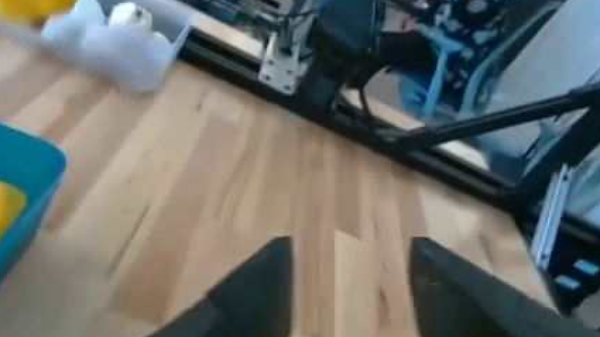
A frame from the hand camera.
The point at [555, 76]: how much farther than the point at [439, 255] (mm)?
3053 millimetres

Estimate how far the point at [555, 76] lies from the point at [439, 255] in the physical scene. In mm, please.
3587 millimetres

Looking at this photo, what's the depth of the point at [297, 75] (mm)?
667 millimetres

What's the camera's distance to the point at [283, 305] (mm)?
86 millimetres

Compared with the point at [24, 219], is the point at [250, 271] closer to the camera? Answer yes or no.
yes

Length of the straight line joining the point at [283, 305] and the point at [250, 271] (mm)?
9 millimetres

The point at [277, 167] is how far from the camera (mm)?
515 millimetres

